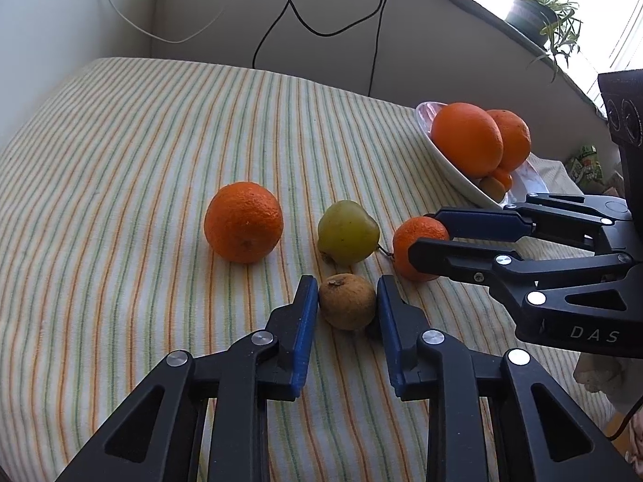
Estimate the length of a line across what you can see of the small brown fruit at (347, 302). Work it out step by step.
Physical size ≈ 2.5 cm
Edges: (347, 273), (347, 330)
Apparent size = 330 − 273 = 57 px
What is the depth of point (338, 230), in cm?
14.1
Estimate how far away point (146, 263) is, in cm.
11.2
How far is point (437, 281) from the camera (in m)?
0.170
